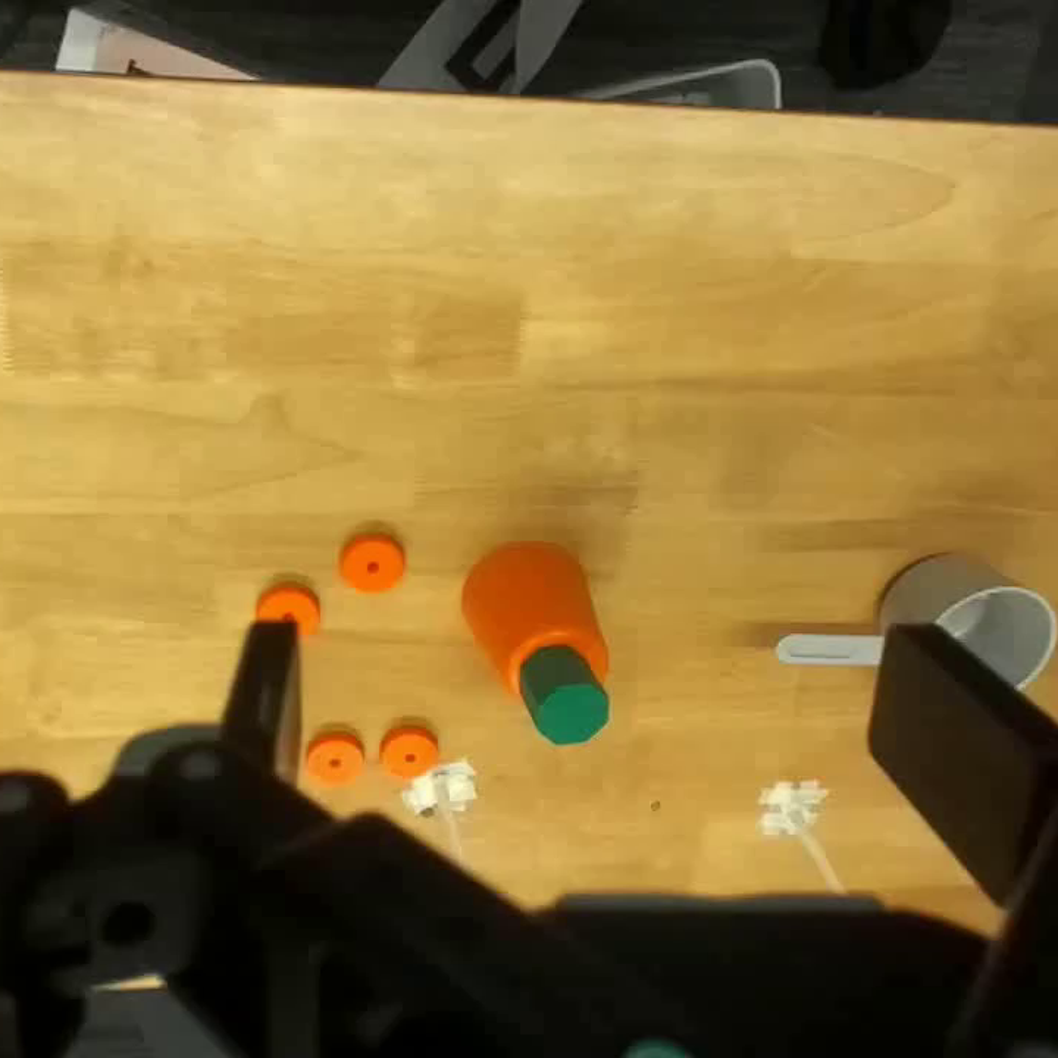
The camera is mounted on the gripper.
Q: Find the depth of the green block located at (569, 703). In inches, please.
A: The green block located at (569, 703) sits about 21.0 inches away.
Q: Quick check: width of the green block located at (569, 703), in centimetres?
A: About 5.0 centimetres.
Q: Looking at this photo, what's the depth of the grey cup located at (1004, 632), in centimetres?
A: Its depth is about 66.9 centimetres.
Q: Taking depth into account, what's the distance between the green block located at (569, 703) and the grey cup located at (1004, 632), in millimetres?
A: 324 millimetres
